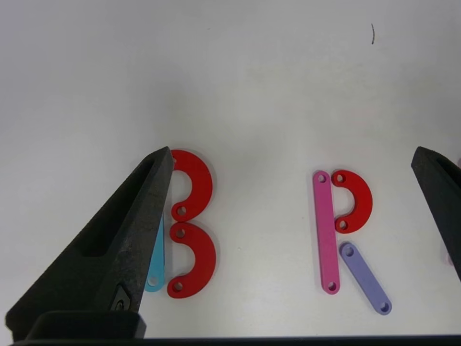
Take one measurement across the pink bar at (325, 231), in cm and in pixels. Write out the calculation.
True size ≈ 13.2 cm
Opposite edges: (320, 170), (331, 294)
Apparent size = √((331 − 320)² + (294 − 170)²) = 124 px
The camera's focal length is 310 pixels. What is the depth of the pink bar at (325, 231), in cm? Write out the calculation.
Depth = focal length × true size ÷ apparent size = 310 × 13.2 ÷ 124 = 33.0 cm
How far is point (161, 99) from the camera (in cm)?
32.6
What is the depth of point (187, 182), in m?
0.318
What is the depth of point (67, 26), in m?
0.321
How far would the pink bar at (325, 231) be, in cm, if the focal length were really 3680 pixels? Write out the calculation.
Depth = focal length × true size ÷ apparent size = 3680 × 13.2 ÷ 124 = 391.7 cm
